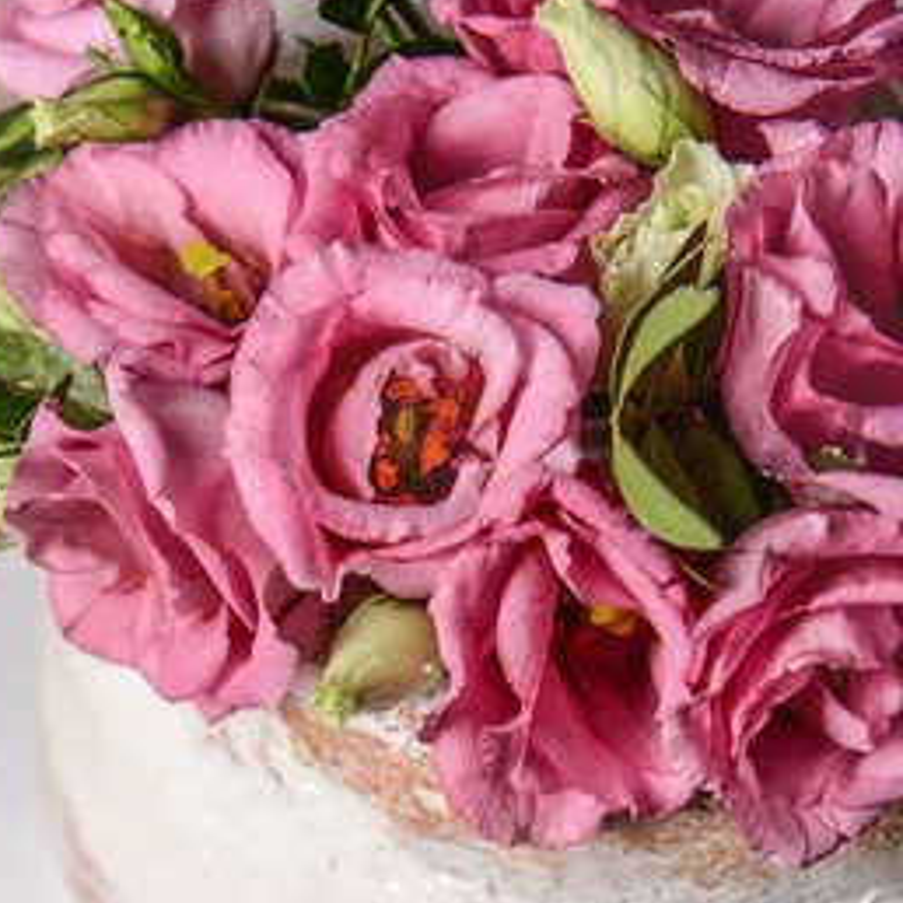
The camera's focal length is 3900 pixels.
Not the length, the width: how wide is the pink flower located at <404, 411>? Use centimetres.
6.2 centimetres.

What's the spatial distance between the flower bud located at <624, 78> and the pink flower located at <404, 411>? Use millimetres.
61 millimetres.

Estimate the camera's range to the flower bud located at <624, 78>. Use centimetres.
60.2 centimetres.

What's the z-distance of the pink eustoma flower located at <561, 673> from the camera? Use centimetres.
61.4 centimetres.

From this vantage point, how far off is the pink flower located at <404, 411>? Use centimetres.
60.7 centimetres.

